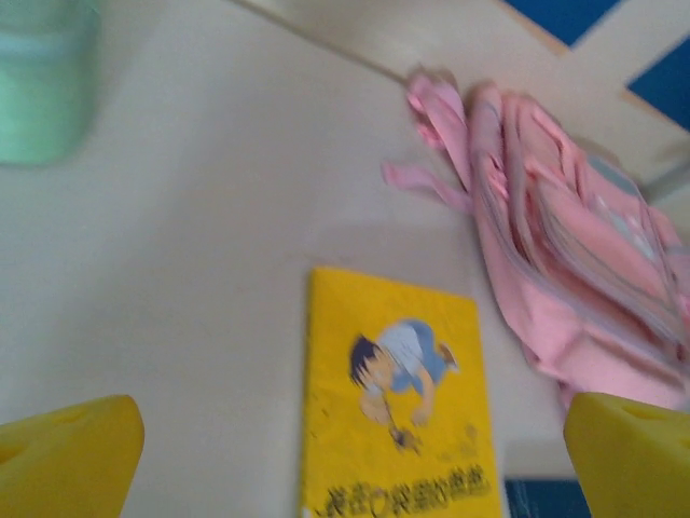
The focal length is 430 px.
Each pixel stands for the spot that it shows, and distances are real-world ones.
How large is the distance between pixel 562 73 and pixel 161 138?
548mm

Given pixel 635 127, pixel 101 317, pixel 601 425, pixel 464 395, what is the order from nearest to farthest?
1. pixel 601 425
2. pixel 101 317
3. pixel 464 395
4. pixel 635 127

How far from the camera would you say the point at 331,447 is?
25.0cm

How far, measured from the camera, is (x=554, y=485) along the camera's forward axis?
328 mm

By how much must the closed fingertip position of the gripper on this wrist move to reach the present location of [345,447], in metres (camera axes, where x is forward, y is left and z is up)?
(0.160, 0.002, -0.078)

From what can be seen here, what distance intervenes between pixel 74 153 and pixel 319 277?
0.18m

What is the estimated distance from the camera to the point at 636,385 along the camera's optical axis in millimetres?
376

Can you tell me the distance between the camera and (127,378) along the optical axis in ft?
0.73

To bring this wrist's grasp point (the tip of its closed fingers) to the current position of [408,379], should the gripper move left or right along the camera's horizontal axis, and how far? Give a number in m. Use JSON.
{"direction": "right", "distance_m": 0.042}

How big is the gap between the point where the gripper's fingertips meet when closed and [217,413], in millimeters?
170

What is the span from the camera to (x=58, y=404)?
0.20 meters

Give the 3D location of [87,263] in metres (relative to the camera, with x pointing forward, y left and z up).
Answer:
(0.241, 0.148, -0.003)

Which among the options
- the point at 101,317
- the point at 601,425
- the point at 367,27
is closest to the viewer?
the point at 601,425

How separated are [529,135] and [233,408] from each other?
0.49 metres

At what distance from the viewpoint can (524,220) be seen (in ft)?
1.38

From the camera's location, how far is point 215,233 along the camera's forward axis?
0.29 meters

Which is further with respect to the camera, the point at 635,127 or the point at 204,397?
the point at 635,127

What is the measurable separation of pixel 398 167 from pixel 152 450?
1.090 ft

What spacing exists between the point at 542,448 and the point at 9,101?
17.12 inches

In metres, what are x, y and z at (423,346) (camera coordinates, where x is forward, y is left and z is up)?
(0.315, -0.058, -0.066)

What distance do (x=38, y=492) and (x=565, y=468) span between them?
0.39 m

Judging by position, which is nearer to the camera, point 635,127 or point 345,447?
point 345,447

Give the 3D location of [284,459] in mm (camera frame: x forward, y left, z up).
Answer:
(244, 36, -116)

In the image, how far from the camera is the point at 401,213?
1.346 feet

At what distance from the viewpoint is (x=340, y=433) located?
10.10 inches

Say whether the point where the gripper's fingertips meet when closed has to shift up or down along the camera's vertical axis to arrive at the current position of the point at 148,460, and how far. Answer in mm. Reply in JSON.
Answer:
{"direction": "down", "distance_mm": 66}

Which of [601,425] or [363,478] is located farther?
[363,478]
